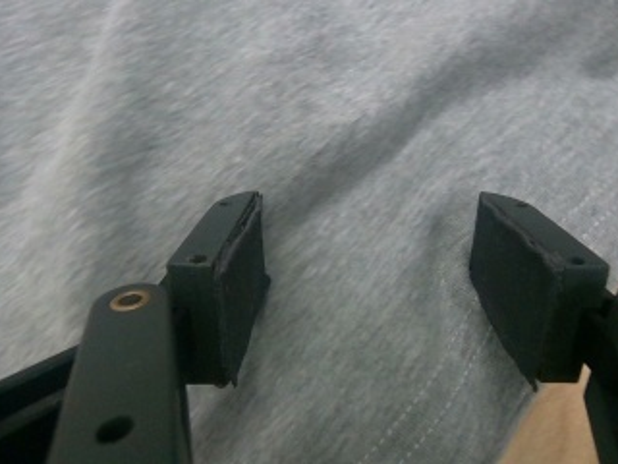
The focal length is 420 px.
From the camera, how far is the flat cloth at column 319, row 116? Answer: Roughly 0.112 m.
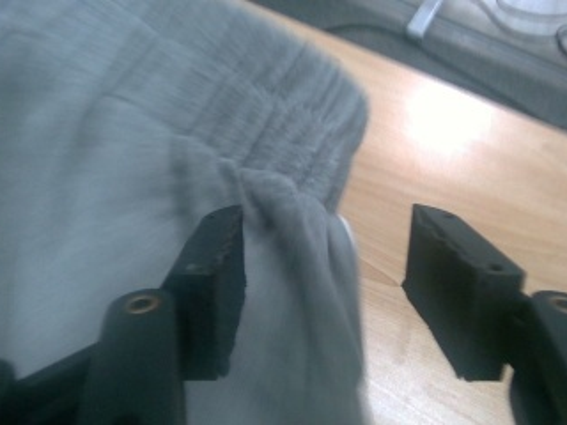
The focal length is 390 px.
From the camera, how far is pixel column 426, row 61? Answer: Roughly 1.386 m.
